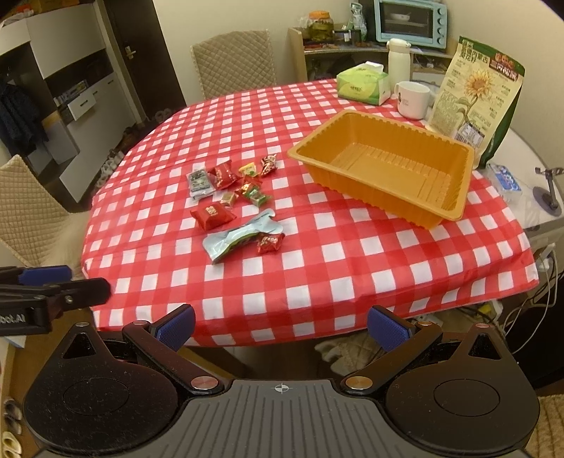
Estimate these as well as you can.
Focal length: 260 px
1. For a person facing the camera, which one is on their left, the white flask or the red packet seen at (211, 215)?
The white flask
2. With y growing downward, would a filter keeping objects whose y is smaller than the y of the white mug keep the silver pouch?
No
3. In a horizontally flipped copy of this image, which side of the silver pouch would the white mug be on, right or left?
Left
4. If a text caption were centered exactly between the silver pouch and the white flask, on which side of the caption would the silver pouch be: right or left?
Left
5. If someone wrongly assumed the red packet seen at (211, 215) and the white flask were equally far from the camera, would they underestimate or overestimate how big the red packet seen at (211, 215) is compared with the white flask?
Overestimate
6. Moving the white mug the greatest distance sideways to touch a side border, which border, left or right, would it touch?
Left
